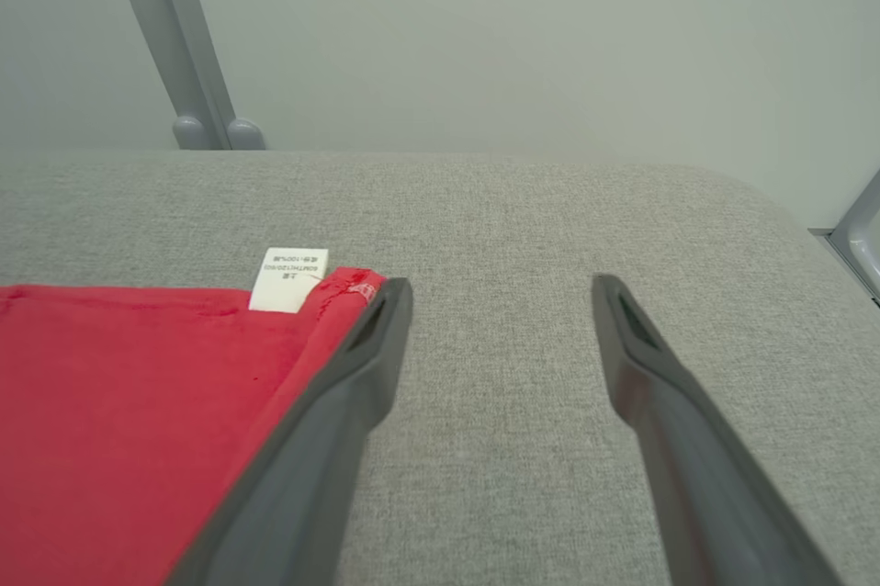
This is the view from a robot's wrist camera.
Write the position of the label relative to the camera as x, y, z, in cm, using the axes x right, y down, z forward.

-8.7, 1.1, 20.4

